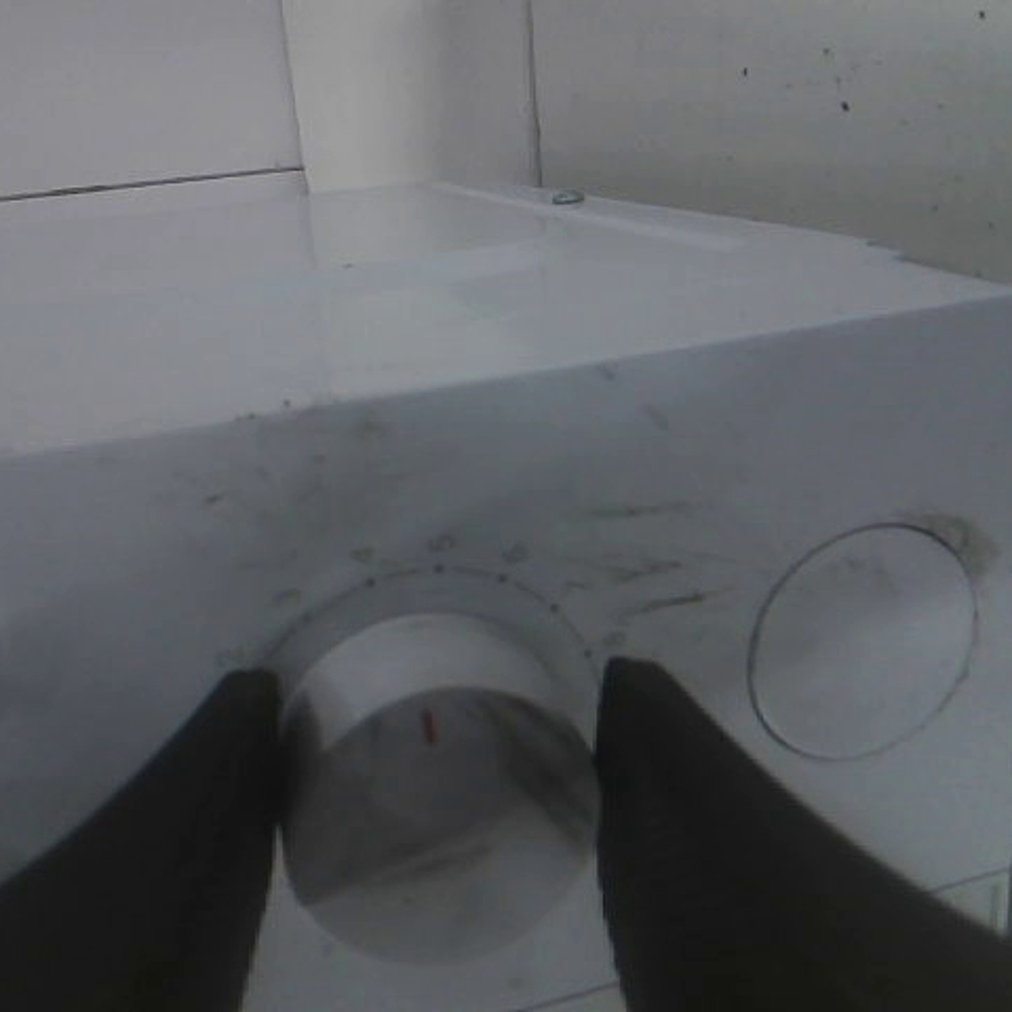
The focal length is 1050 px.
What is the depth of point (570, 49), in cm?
33.0
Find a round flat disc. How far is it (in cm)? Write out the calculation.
Pixel: (865, 646)
Edge pixels: (772, 733), (954, 551)
Size in pixels = √((954 - 772)² + (733 - 551)²) = 257 px
True size ≈ 3.5 cm
Distance from the camera = focal length × true size / size in pixels = 1050 × 3.5 / 257 = 14.3 cm
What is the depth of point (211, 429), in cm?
11.6
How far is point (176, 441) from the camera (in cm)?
11.5
